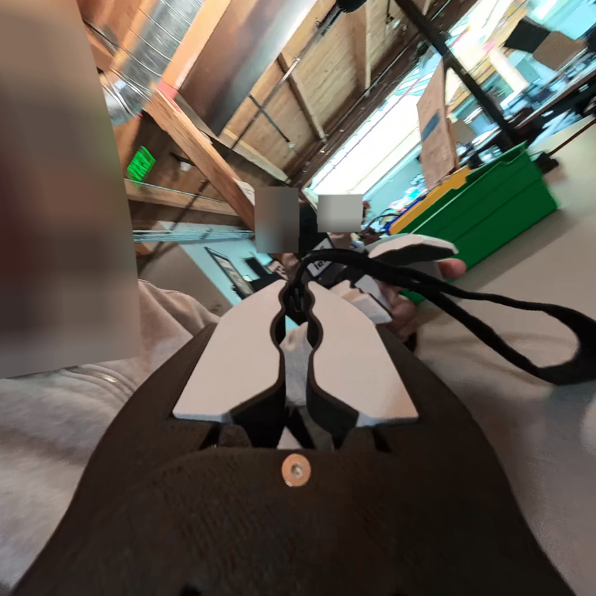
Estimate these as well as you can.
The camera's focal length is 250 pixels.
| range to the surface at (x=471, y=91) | 1.26 m. |
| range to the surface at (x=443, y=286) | 0.16 m. |
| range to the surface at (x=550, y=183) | 0.45 m. |
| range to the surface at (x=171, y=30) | 1.57 m. |
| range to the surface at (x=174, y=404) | 0.07 m. |
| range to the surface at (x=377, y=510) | 0.05 m. |
